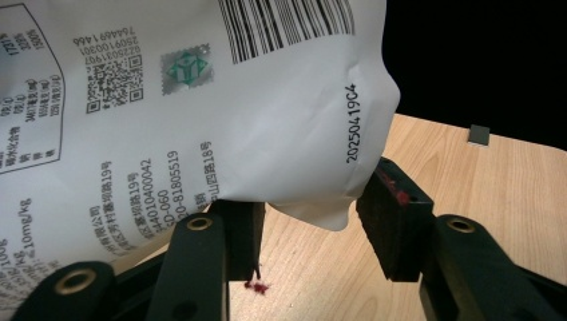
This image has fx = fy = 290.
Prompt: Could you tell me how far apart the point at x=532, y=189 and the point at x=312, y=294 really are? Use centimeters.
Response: 23.2 centimeters

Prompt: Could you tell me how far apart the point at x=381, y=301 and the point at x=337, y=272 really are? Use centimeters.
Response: 3.3 centimeters

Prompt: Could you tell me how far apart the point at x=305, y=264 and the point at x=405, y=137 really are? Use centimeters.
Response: 21.5 centimeters

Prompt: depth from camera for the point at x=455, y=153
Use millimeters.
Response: 314 millimeters

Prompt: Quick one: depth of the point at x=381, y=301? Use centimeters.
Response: 18.1 centimeters

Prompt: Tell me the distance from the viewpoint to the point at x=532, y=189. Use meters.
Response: 0.264 meters

